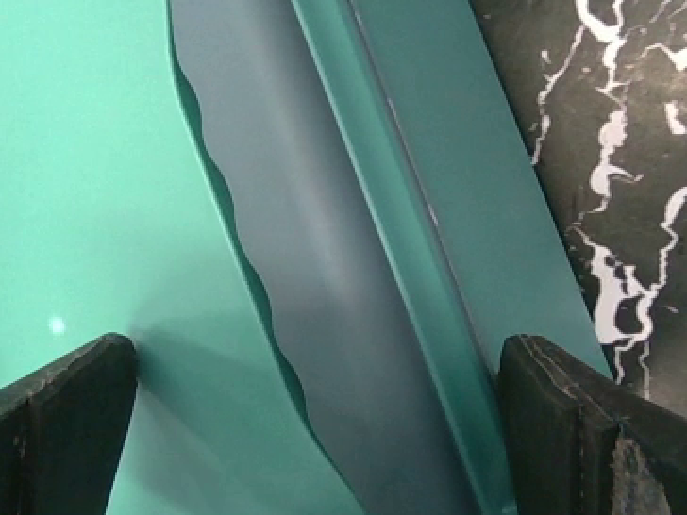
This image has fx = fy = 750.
Operator: What's the camera depth reading for the spot at (482, 38)?
Robot: 251 millimetres.
Operator: Depth-wise, the spot at (63, 365) or the spot at (34, 278): which comes first?
Robot: The spot at (63, 365).
Operator: In this picture, how far from the camera is the spot at (50, 340)?
Robot: 161 millimetres.
Operator: Distance of the spot at (208, 149) from the lens?
Robot: 133 millimetres.
Operator: Estimate the distance from the camera to the spot at (61, 131).
Robot: 149 millimetres.
Operator: What's the range from the camera to the spot at (112, 457)?
Robot: 134 millimetres.
